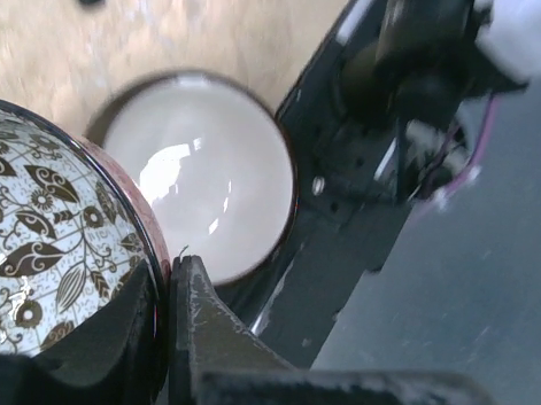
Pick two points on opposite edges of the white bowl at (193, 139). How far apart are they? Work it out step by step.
Physical span ≈ 11.3 cm
Edges: (156, 81), (266, 257)
Span in the image = √((266 − 156)² + (257 − 81)²) = 208 px
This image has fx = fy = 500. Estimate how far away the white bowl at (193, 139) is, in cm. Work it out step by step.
Depth = focal length × physical span / span in the image = 500 × 11.3 / 208 = 27.2 cm
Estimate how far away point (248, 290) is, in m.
0.336
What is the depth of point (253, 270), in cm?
27.2
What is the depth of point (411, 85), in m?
0.261
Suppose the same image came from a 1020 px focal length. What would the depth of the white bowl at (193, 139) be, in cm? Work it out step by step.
Depth = focal length × physical span / span in the image = 1020 × 11.3 / 208 = 55.4 cm
